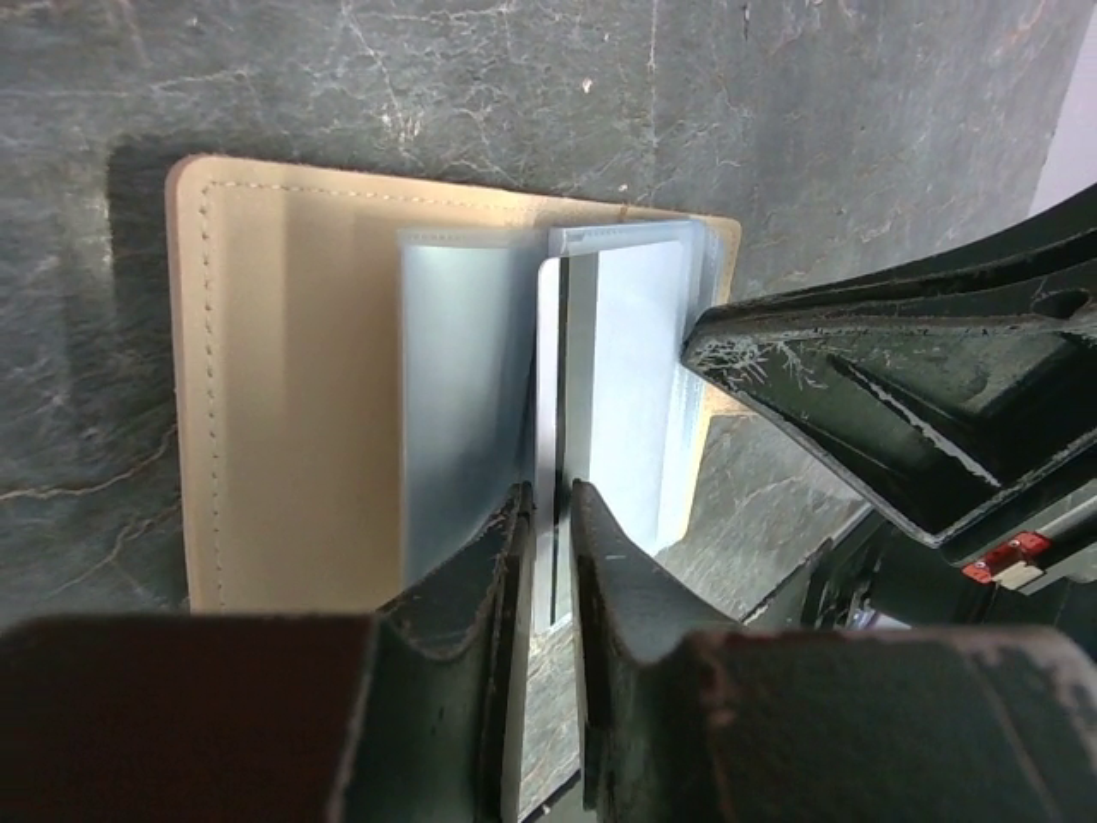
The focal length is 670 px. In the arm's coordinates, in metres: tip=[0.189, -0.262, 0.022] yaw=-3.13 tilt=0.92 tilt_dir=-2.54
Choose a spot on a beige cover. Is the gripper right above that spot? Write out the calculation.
Beige cover: pixel (283, 249)
Going straight down, the gripper lands at: (514, 485)
Gap right in the image ~ -0.046 m
Gap up in the image ~ 0.061 m
Image right, in the arm's axes = (cos(yaw), sin(yaw)) = (cos(-3.13), sin(-3.13)) = (-1.000, -0.012)
Image up, in the arm's axes = (-sin(yaw), cos(yaw)) = (0.012, -1.000)
Move = gap right * image right + gap up * image up = -0.046 * (-1.000, -0.012) + 0.061 * (0.012, -1.000) = (0.047, -0.060) m
Goal = tip + move = (0.189, -0.262) + (0.047, -0.060) = (0.236, -0.322) m
Distance to move = sqrt(0.047**2 + (-0.060)**2) = 0.076 m
Lined up (within 0.02 m)? 0.076 >= 0.02, so no
